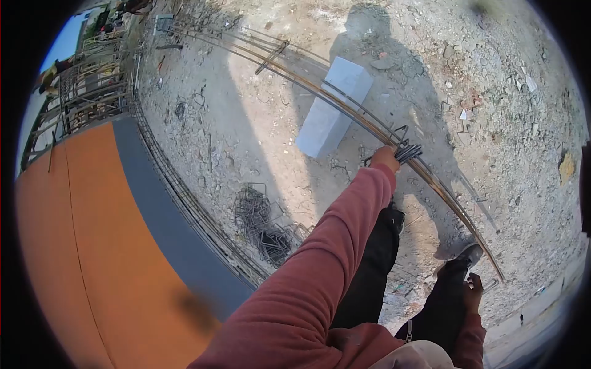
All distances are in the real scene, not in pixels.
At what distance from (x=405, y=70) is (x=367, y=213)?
2.028ft

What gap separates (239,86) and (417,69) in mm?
913

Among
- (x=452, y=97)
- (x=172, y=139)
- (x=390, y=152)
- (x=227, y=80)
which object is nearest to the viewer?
(x=390, y=152)

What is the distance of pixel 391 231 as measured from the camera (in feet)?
2.031

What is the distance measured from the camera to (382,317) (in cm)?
105.1

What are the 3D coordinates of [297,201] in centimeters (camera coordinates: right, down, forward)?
(-4.3, 6.8, 101.0)

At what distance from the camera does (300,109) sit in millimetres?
826

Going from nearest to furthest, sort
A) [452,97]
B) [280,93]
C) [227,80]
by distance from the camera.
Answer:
[452,97], [280,93], [227,80]

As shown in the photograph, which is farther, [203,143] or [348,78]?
[203,143]

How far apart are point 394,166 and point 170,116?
200.5 cm

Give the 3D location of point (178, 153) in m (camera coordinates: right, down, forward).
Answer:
(-1.229, -0.343, 1.519)

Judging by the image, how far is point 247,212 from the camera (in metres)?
1.201

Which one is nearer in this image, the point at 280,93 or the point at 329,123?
the point at 329,123

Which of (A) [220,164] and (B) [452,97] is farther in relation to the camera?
(A) [220,164]

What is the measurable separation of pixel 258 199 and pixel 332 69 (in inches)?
33.54

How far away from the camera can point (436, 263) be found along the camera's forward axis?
29.55 inches

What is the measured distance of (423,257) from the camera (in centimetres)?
78.2

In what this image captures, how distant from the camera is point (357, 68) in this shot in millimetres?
472

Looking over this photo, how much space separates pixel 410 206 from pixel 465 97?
0.534 metres

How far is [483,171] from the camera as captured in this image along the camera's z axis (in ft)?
1.713

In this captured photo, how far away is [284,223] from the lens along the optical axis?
44.06 inches

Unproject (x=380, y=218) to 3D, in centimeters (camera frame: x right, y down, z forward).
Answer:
(26.2, 10.4, 61.3)

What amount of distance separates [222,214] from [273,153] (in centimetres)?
73.6
